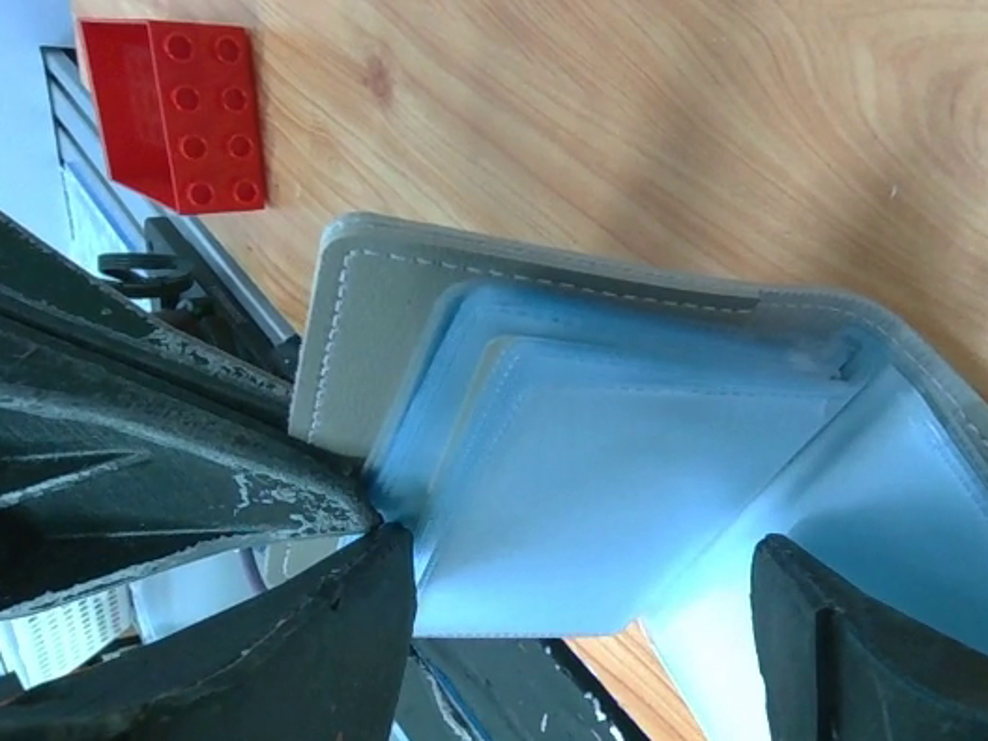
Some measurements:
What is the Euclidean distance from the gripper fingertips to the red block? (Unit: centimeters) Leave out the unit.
23.9

